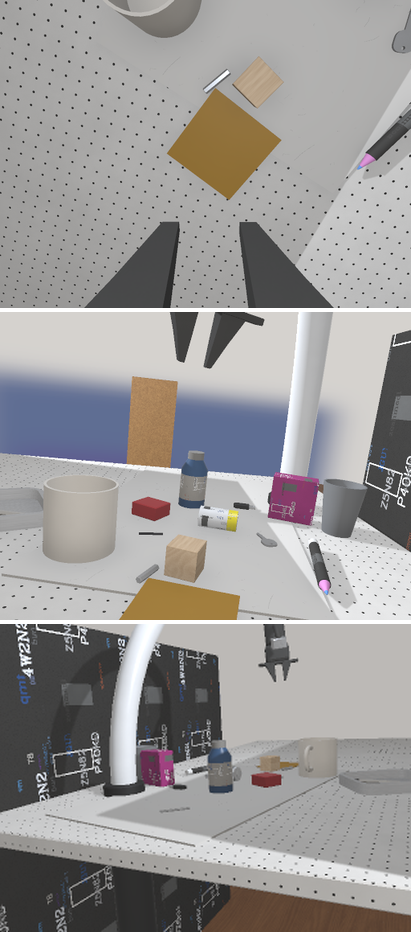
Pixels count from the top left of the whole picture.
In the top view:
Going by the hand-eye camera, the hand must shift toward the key up.
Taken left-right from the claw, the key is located 8.1 inches right.
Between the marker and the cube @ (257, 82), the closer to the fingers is the cube.
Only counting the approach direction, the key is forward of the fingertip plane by 9.0 inches.
